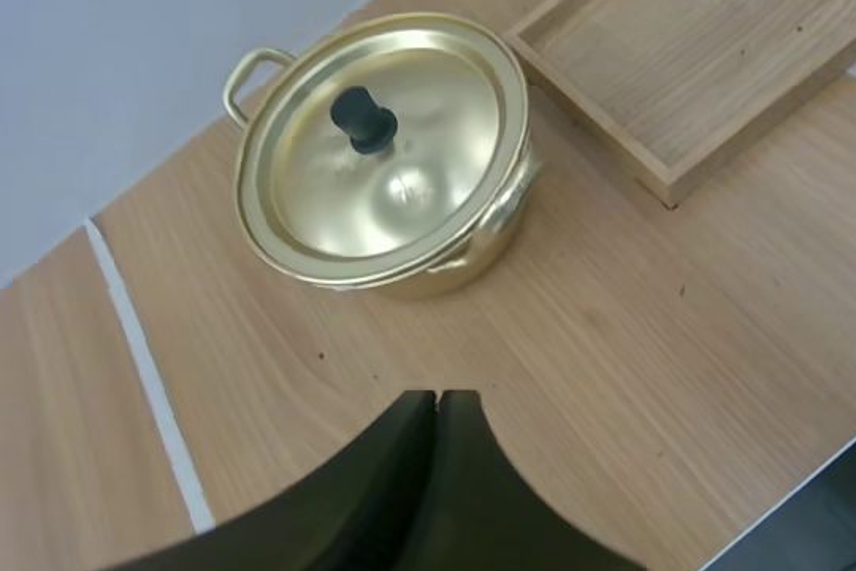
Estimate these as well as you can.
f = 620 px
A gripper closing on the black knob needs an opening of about 0.019 m.
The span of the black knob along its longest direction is 0.030 m.
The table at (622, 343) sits 0.294 m from the camera.
